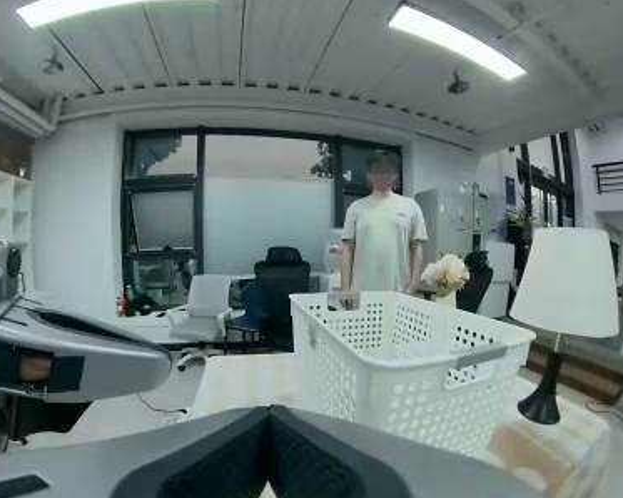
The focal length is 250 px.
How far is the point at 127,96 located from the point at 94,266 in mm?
1924

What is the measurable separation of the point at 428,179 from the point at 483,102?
1170 millimetres

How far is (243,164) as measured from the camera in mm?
2970

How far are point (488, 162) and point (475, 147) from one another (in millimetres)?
361

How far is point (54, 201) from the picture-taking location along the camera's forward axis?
196.6cm

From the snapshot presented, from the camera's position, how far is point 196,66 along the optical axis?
209.2 cm

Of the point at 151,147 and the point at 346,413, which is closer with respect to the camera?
the point at 346,413

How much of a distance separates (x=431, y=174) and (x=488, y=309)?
1.915 metres

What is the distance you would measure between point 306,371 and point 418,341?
236mm

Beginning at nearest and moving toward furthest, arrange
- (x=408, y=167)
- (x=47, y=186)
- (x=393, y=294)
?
(x=393, y=294)
(x=47, y=186)
(x=408, y=167)

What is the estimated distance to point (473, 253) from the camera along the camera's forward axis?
7.214ft

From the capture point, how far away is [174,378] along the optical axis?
179.4 centimetres

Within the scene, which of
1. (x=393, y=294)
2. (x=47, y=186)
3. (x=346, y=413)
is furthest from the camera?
(x=47, y=186)

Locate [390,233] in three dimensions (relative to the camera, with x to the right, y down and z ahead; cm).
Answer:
(50.7, -10.7, 163.6)

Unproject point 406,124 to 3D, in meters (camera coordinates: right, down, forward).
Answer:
(1.232, -1.601, 3.107)

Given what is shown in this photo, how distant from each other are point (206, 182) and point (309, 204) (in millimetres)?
1287

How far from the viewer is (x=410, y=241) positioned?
1693 millimetres

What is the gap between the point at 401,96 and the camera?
2.762m

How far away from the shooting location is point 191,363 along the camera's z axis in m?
2.096

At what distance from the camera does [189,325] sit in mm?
2136

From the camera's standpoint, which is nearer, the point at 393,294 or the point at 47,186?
the point at 393,294

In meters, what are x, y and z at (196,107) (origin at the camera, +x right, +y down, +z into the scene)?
(-1.201, -1.584, 2.456)
